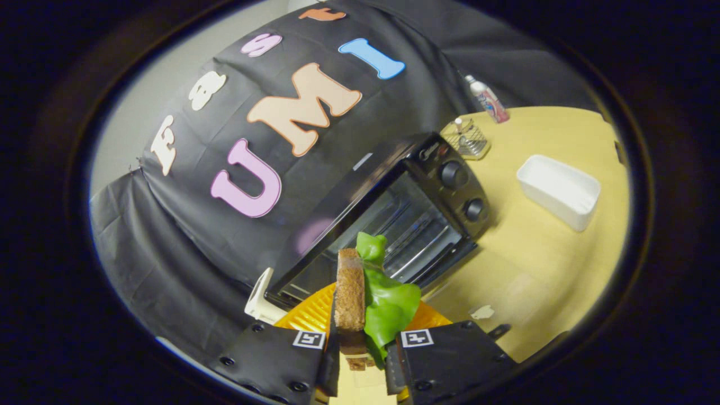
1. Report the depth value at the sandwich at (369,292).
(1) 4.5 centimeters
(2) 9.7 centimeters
2
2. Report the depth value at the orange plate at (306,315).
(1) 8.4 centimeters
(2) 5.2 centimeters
1
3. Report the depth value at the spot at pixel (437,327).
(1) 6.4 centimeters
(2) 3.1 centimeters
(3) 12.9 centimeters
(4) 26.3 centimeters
1
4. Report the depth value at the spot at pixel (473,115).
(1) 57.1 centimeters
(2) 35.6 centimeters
1
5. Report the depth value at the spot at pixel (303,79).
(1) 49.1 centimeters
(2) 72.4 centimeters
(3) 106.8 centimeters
1
